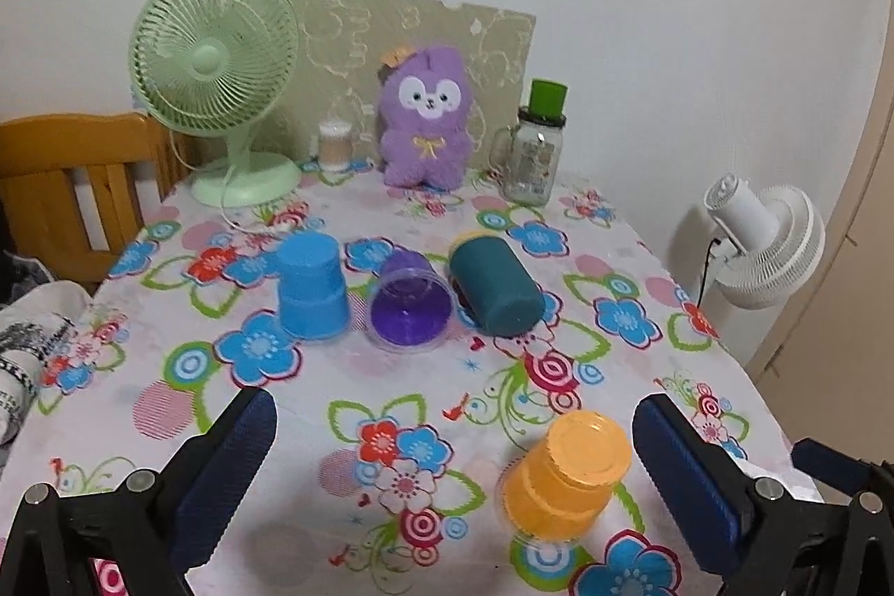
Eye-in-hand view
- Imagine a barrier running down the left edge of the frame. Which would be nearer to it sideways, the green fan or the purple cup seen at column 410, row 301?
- The green fan.
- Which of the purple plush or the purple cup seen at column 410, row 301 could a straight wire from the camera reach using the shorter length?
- The purple cup.
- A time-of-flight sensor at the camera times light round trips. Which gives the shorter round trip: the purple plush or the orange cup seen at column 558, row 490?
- The orange cup.
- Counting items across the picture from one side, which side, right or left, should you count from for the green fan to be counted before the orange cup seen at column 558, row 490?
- Left.
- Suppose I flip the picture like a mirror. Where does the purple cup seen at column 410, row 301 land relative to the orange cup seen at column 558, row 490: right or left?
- Right.
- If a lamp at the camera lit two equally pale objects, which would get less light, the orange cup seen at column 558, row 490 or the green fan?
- The green fan.
